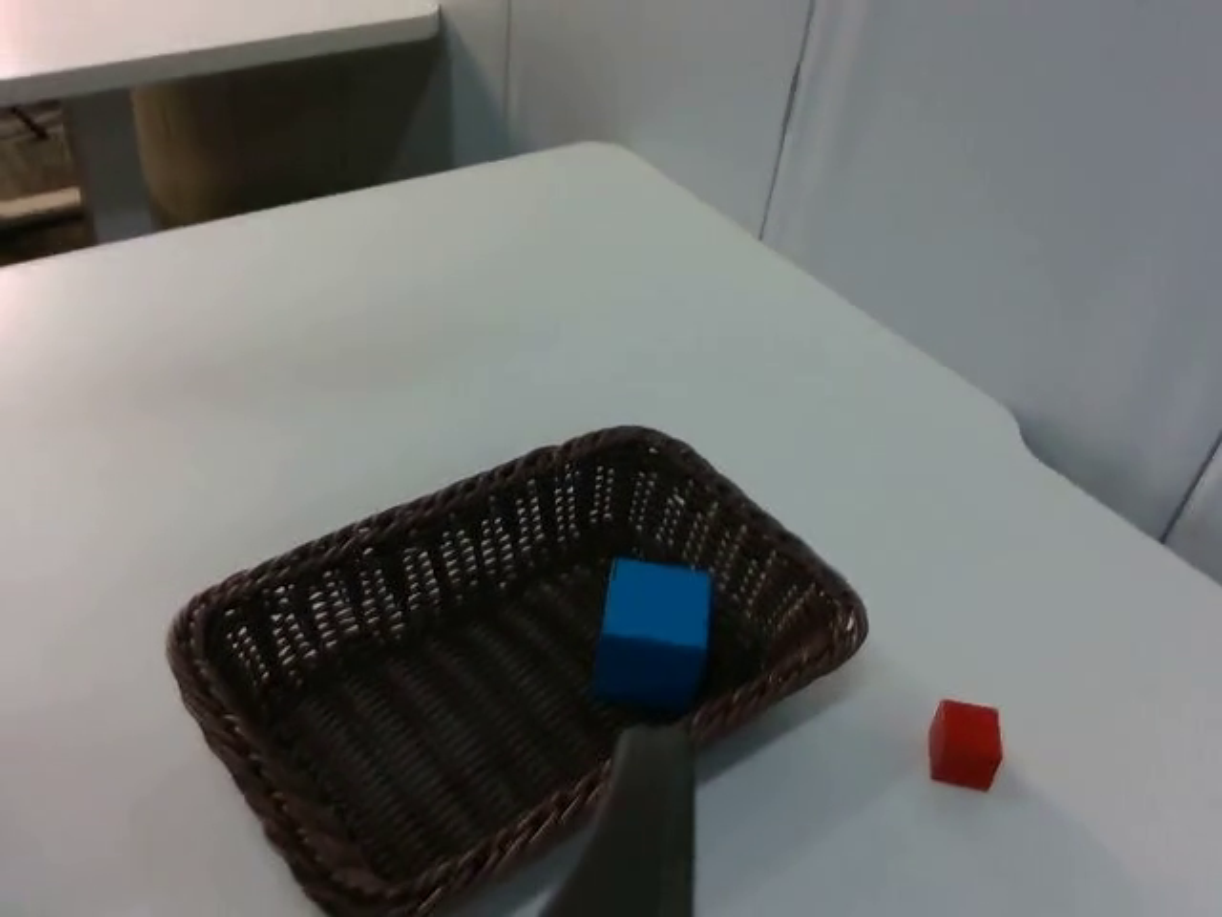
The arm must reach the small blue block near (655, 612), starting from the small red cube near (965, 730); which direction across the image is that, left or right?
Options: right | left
left

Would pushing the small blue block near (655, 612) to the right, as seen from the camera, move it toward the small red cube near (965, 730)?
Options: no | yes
yes

